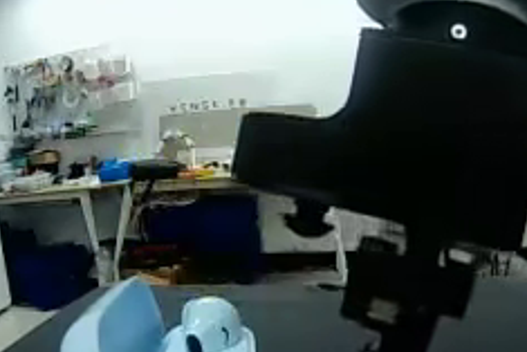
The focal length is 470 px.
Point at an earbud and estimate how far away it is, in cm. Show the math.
Position in the image: (209, 317)
Edge pixels: (182, 326), (241, 326)
Span in the image = 241 - 182 = 59 px
Physical span ≈ 1.5 cm
Depth = focal length × physical span / span in the image = 470 × 1.5 / 59 = 11.9 cm
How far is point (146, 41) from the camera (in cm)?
311.6
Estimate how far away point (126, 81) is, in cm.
318.3
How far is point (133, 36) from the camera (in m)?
3.14
